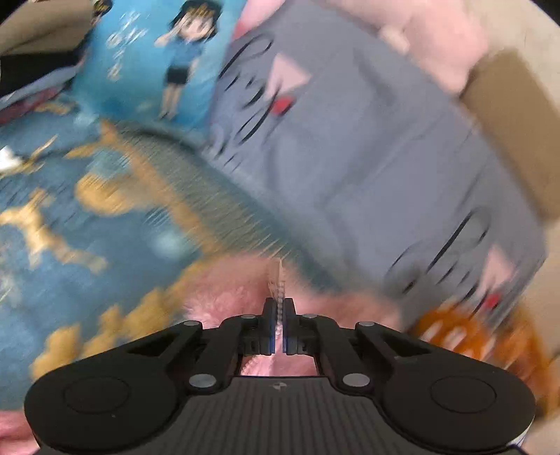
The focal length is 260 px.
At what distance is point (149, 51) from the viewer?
14.13 inches

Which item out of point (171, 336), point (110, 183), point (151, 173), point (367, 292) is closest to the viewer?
point (171, 336)

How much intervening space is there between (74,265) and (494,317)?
69.9 centimetres

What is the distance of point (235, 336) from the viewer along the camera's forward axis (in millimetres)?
81

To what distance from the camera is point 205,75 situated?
0.43 m

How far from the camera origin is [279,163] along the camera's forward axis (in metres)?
0.49

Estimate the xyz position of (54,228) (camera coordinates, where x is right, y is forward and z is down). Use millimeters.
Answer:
(-261, 224, -18)

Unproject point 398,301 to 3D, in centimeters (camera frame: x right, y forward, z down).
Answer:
(23.4, 46.5, 11.2)

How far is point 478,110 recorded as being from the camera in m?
0.36

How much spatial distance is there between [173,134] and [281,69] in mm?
263

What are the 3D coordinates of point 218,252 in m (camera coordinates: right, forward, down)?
(-0.083, 0.365, 0.012)

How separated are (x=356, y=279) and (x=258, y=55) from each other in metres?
0.52

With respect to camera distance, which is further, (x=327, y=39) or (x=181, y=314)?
(x=327, y=39)

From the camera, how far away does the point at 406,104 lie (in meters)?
0.40

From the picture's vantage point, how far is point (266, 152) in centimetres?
50.0

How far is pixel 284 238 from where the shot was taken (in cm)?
48.4

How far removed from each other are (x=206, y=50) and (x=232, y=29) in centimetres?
7.6

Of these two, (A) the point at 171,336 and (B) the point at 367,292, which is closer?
(A) the point at 171,336

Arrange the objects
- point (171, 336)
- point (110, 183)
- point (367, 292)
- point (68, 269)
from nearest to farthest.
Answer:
1. point (171, 336)
2. point (68, 269)
3. point (110, 183)
4. point (367, 292)

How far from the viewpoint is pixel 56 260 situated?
207 millimetres

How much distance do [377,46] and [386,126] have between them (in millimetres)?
187

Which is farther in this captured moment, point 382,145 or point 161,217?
point 382,145

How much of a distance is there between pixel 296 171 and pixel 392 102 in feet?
0.76
